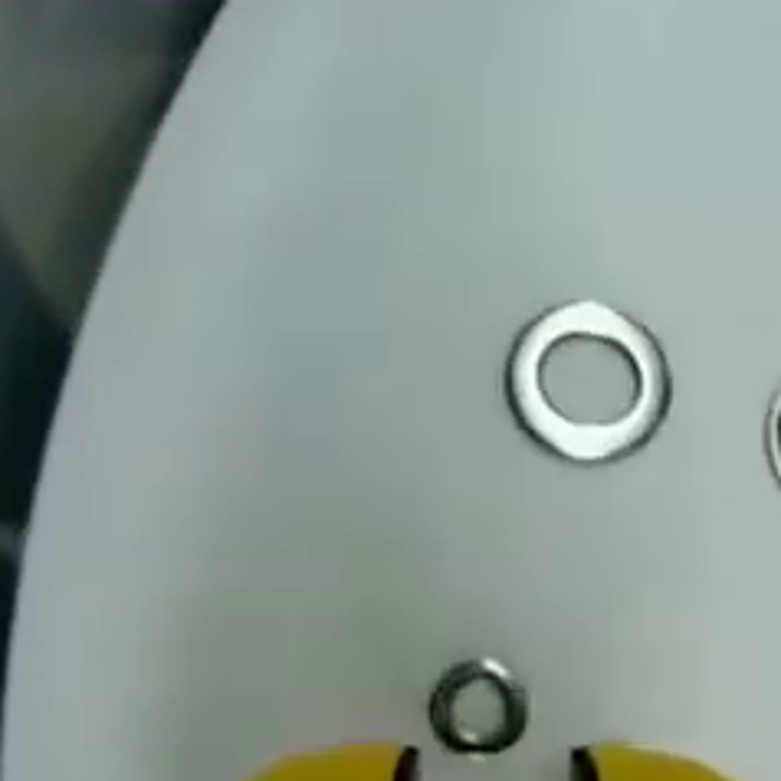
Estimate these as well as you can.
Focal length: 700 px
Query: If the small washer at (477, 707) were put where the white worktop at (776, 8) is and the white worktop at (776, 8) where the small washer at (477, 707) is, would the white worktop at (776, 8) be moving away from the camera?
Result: No
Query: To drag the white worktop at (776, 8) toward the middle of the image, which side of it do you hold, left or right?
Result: Left
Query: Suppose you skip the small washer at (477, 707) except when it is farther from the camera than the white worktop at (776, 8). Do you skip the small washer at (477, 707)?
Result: Yes
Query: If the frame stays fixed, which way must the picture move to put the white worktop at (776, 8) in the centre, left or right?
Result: Left
